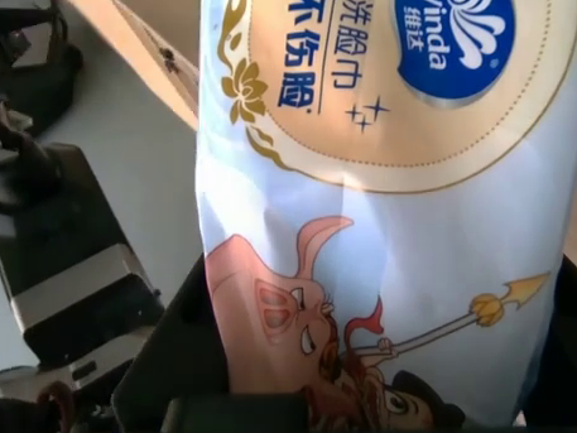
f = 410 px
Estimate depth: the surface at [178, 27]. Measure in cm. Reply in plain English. Relative to the camera, the surface at [178, 27] sits at a depth of 75.6 centimetres.
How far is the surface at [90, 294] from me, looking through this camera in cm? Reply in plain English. The surface at [90, 294] is at a depth of 53.1 centimetres.
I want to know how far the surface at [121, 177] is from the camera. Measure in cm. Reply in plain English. From the viewpoint of this photo, the surface at [121, 177] is 159.2 centimetres away.
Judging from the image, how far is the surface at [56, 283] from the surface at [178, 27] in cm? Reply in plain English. The Euclidean distance from the surface at [56, 283] to the surface at [178, 27] measures 48.2 centimetres.
